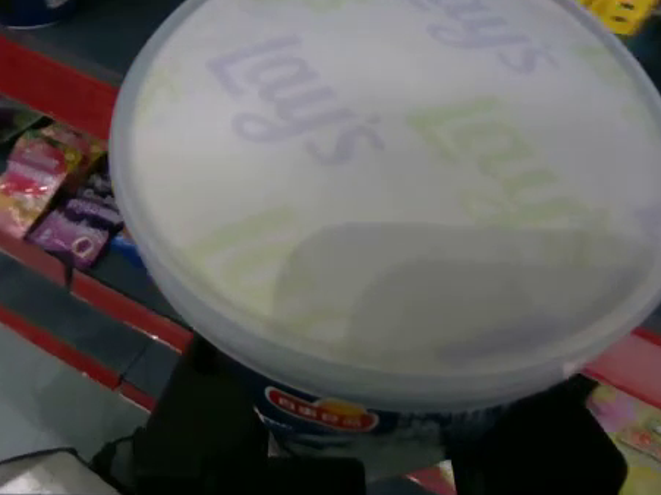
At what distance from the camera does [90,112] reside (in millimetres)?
317

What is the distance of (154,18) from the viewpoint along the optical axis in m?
0.356

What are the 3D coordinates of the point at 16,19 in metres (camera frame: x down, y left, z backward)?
(-0.155, 0.214, -0.320)

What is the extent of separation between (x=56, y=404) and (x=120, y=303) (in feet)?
1.825

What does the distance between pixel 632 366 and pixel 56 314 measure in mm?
1120

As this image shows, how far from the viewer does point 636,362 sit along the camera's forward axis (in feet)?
0.877

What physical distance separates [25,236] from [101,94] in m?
0.527

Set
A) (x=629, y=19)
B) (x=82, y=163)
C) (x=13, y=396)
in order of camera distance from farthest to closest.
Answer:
(x=13, y=396) > (x=82, y=163) > (x=629, y=19)

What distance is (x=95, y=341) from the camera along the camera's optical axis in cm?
104.2

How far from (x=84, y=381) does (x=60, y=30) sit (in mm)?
961

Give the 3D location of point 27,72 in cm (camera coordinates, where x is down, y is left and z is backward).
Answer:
(-12.1, 21.0, -32.5)

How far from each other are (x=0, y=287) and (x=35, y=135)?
19.84 inches

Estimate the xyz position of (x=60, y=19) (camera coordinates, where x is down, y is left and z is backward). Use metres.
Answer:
(-0.163, 0.193, -0.337)

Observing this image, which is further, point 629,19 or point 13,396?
point 13,396

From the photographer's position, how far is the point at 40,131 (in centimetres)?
78.6

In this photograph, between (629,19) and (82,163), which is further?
(82,163)

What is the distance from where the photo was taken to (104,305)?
2.300ft

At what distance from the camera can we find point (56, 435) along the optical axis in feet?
3.373

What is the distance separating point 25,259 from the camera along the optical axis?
73.0 centimetres

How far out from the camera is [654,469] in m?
0.539

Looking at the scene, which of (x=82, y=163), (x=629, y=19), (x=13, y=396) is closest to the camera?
(x=629, y=19)

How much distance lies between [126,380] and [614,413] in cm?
88.7
